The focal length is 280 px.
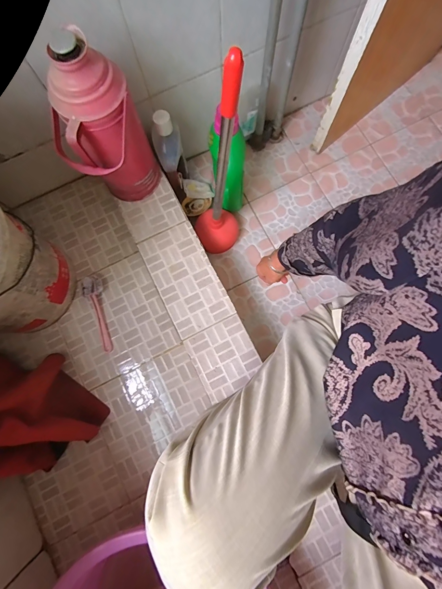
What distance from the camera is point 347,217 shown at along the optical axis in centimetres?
37.5

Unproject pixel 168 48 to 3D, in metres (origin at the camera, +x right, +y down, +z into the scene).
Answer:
(-0.120, -0.558, 0.641)

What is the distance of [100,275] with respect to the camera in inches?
31.52

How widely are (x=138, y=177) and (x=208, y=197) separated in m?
0.26

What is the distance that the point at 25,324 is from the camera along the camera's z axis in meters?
0.67

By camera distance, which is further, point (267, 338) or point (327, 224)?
point (267, 338)

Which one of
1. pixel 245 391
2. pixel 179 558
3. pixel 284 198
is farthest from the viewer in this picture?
pixel 284 198

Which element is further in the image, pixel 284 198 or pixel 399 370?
pixel 284 198

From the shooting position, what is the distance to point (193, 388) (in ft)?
2.49

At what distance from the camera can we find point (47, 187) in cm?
81.1

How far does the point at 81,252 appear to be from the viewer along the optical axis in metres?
0.81

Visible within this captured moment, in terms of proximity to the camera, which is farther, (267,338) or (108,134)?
(267,338)

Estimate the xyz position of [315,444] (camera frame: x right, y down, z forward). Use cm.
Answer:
(10.6, 16.8, 31.6)

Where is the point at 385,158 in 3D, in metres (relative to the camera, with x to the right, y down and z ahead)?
(0.568, -0.470, 0.975)

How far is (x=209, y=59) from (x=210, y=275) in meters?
0.54

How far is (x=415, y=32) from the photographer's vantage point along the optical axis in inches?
38.18

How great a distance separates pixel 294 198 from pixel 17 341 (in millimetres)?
940

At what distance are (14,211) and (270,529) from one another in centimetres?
95.8

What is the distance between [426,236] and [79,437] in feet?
2.52

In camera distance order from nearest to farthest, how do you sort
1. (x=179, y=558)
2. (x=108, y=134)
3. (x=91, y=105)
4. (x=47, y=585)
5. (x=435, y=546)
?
1. (x=435, y=546)
2. (x=179, y=558)
3. (x=91, y=105)
4. (x=108, y=134)
5. (x=47, y=585)

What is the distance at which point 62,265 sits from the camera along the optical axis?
730 mm

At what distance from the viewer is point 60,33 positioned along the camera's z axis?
440mm

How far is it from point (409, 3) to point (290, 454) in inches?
55.03
